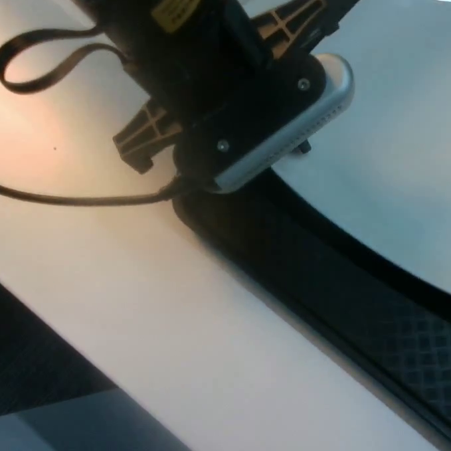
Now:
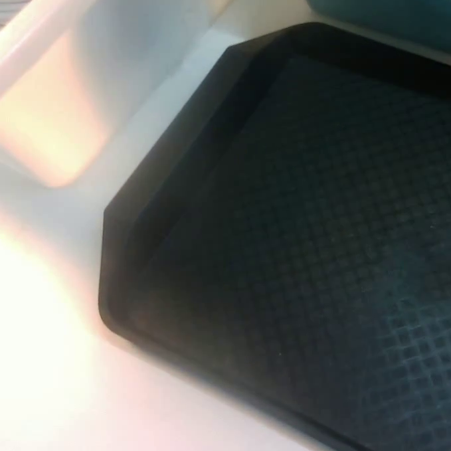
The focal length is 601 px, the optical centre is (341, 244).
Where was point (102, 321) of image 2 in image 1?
[170, 215]
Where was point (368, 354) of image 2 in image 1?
[424, 303]
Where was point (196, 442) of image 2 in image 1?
[242, 350]
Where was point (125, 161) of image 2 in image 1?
hidden
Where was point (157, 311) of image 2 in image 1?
[225, 216]
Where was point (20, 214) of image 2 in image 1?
[106, 94]
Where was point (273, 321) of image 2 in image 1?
[337, 251]
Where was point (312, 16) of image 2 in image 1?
out of view
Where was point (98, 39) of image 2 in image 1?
out of view
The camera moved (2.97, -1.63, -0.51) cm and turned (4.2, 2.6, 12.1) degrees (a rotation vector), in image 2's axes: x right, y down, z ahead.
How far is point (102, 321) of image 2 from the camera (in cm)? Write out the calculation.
Match in image 1: (170, 215)
Lens distortion: small
With the camera's turn undone = (170, 215) rotated by (-4.2, -2.6, -12.1) degrees = (142, 299)
Disparity in x = 142 - 102 = 40 px
Pixels from centre = 142 - 341 = -199 px
Depth = (focal length * move right - pixels from centre * move ahead) / disparity = (601 * 2.97 - (-199) * (-0.51)) / 40 = (1784.97 - 101.49) / 40 = 1683.48 / 40 = 42.1 cm
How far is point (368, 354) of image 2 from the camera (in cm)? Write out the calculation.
Match in image 1: (424, 303)
Lens distortion: small
With the camera's turn undone = (424, 303) rotated by (-4.2, -2.6, -12.1) degrees = (412, 331)
Disparity in x = 412 - 368 = 44 px
Pixels from centre = 412 - 341 = 71 px
Depth = (focal length * move right - pixels from centre * move ahead) / disparity = (601 * 2.97 - 71 * (-0.51)) / 44 = (1784.97 - (-36.21)) / 44 = 1821.18 / 44 = 41.4 cm
